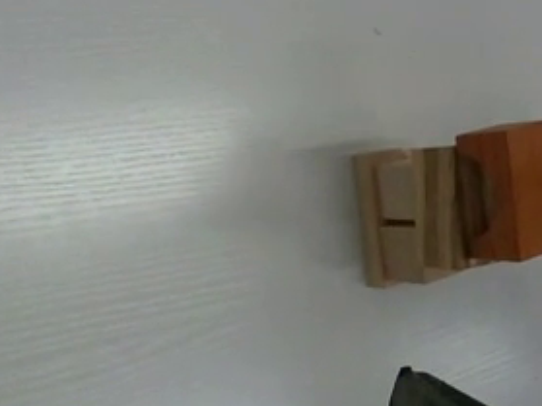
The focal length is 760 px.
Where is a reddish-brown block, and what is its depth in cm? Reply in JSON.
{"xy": [508, 179], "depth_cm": 33.7}
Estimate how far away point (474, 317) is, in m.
0.475
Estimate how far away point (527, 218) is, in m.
0.341
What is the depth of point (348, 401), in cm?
43.5
